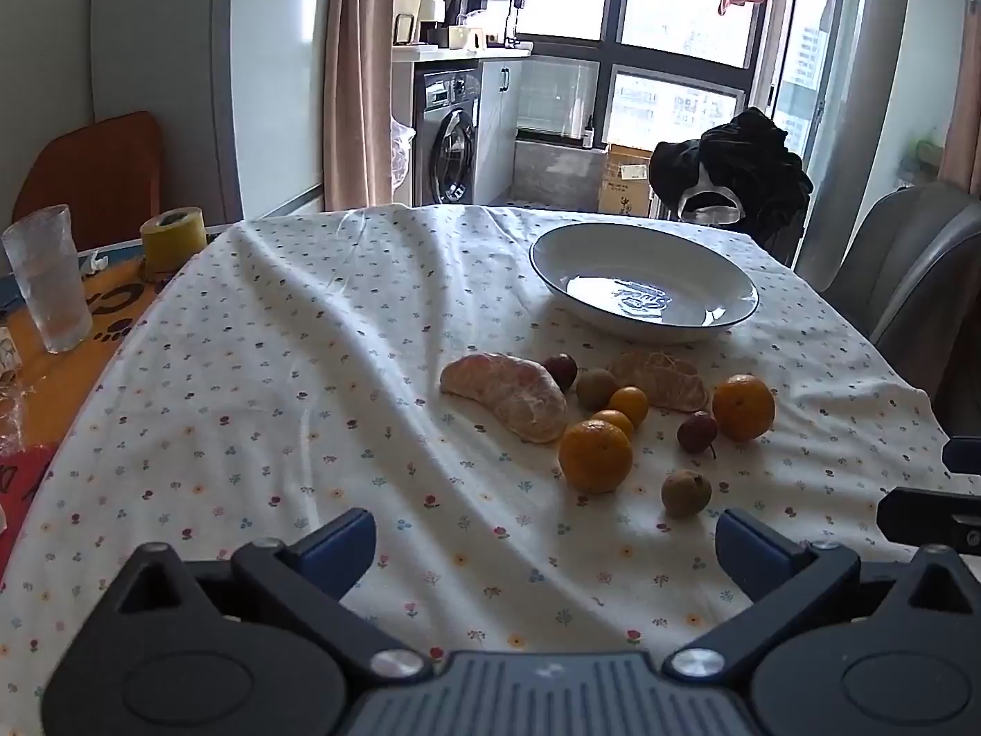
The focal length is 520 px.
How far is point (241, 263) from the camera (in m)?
0.46
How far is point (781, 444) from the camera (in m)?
0.33
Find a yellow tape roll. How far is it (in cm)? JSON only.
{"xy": [174, 235], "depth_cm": 43.9}
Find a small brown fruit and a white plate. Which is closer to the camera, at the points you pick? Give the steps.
Small brown fruit: pixel (563, 370), depth ≈ 34.6 cm
White plate: pixel (637, 283), depth ≈ 49.2 cm
Compare the depths: 34.6 < 49.2
Closer: small brown fruit
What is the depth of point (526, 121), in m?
2.75
